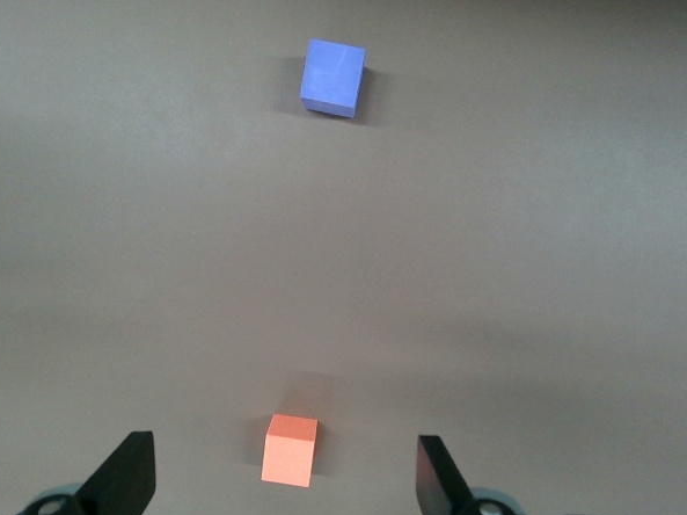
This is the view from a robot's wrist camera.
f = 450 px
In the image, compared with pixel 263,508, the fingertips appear higher.
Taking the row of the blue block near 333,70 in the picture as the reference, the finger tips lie below it.
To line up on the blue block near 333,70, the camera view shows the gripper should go up.
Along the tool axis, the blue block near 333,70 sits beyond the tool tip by 336 mm.
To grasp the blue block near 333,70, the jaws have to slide right.
